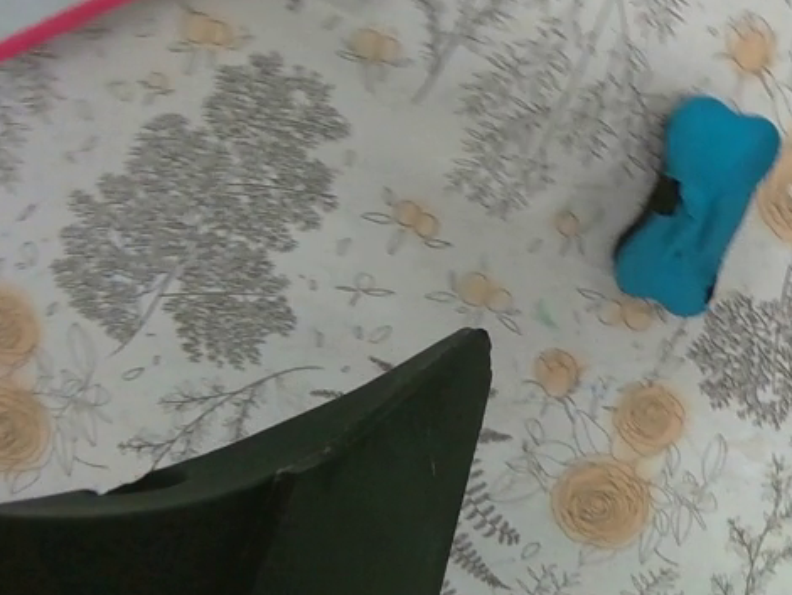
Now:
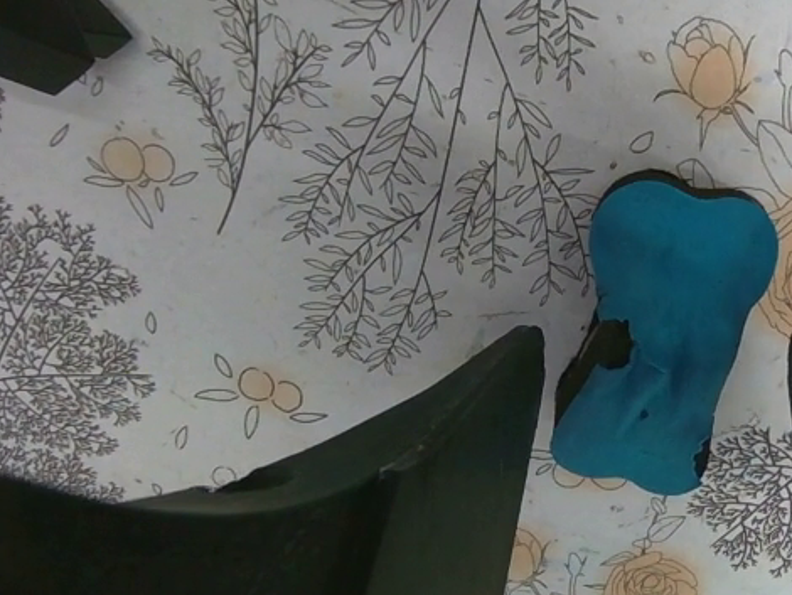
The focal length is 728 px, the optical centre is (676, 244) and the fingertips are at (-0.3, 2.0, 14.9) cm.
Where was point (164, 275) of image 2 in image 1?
[369, 126]
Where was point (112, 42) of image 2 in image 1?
out of view
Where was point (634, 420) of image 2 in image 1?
[671, 256]
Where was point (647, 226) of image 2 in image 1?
[703, 125]
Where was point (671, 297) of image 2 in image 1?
[710, 171]
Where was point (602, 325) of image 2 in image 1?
[665, 181]
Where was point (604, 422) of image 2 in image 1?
[652, 253]
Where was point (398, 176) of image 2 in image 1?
[542, 82]
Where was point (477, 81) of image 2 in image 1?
[606, 30]
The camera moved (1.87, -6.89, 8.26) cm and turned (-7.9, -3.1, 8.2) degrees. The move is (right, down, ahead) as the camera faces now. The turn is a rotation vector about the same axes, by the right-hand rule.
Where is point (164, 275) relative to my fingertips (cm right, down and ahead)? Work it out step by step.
In image 1: (369, 126)
Lens distortion: small
Corrected for the turn = (369, 126) rotated by (7.9, 3.1, -8.2) degrees = (386, 67)
Disparity in x = 386 - 164 = 222 px
Pixels from centre = 386 - 676 = -290 px
Depth = (focal length * move right - pixels from centre * move ahead) / disparity = (728 * 1.87 - (-290) * 8.26) / 222 = (1361.36 - (-2395.4)) / 222 = 3756.76 / 222 = 16.9 cm
Right of the camera: about -12.1 cm
Down from the camera: about 0.7 cm
Offset = (right, down, depth) - fingertips = (-12.1, 0.7, 16.9) - (-0.3, 2.0, 14.9) = (-11.8, -1.3, 2.0) cm
Between the fingers? no
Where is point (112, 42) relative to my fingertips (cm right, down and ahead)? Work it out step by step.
In image 1: out of view, so can't triangulate
Depth by eye: about 14.4 cm
Right of the camera: about -11.3 cm
Down from the camera: about -4.1 cm
Offset = (right, down, depth) - fingertips = (-11.3, -4.1, 14.4) - (-0.3, 2.0, 14.9) = (-11.0, -6.1, -0.5) cm
Between the fingers? no
